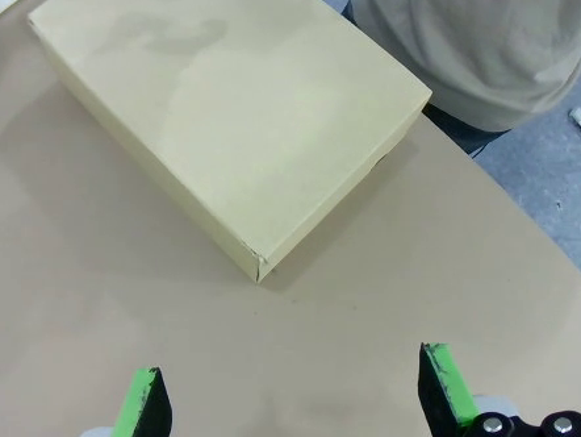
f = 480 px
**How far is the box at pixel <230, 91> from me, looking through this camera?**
15.3 in

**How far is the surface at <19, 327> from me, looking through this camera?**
17.0 in

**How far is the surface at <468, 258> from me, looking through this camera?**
19.3 in

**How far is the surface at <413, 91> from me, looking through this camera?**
15.8 in

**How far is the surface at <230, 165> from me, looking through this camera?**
14.6 in

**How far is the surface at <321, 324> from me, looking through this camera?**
18.1 in

